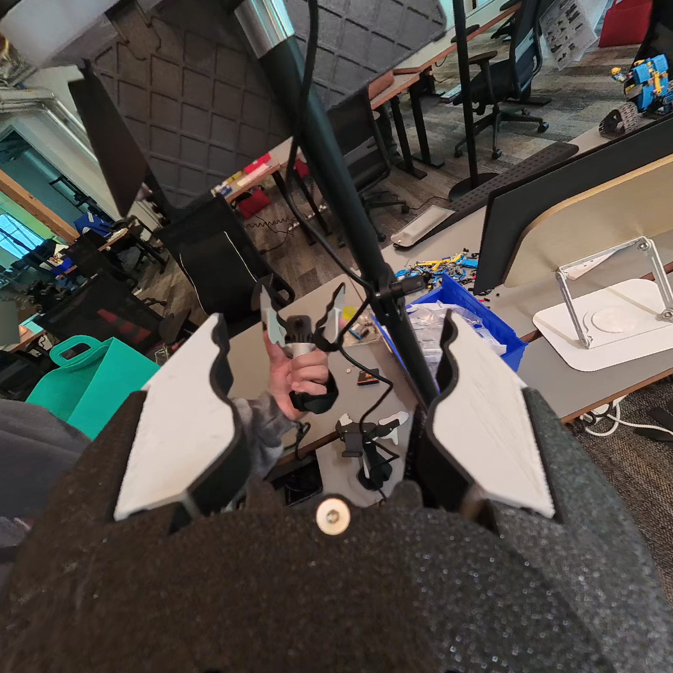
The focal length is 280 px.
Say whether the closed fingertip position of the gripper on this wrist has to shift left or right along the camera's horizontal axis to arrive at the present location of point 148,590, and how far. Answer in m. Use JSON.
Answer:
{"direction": "left", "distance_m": 0.028}

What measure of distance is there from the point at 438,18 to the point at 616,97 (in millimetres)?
3283

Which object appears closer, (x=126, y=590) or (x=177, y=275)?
(x=126, y=590)

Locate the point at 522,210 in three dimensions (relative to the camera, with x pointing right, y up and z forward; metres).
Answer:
(0.239, 0.162, 0.363)

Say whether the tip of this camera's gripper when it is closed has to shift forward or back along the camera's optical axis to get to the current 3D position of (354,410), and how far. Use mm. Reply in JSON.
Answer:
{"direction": "forward", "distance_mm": 545}

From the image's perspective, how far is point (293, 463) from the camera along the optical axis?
0.69 meters

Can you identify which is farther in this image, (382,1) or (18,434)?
(18,434)

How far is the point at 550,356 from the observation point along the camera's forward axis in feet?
1.90

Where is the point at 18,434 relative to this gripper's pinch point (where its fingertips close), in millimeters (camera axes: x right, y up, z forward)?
(-316, -113, 129)

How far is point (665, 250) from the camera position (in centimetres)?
60.5

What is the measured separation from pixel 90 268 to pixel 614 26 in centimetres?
570.0

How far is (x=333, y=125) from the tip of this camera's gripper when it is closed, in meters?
2.15

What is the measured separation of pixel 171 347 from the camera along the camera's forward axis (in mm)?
1637

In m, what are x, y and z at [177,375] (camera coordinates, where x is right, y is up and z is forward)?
(-0.050, -0.012, 0.089)

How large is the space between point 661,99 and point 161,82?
1.29 metres

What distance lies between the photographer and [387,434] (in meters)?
0.55

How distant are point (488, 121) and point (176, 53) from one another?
3.22 metres

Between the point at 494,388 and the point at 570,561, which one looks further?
the point at 494,388

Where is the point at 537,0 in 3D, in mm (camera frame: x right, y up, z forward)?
(1333, 2231, 1873)

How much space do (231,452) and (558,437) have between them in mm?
80

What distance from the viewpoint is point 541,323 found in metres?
0.62

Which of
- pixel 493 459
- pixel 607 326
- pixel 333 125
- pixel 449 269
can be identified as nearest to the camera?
pixel 493 459

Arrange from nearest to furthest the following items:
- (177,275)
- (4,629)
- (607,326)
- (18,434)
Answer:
(4,629)
(18,434)
(607,326)
(177,275)

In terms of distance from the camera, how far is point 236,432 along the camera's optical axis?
0.235 ft

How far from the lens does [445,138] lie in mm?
2999

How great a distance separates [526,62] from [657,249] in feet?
7.96

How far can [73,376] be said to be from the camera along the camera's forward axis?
3.436 ft
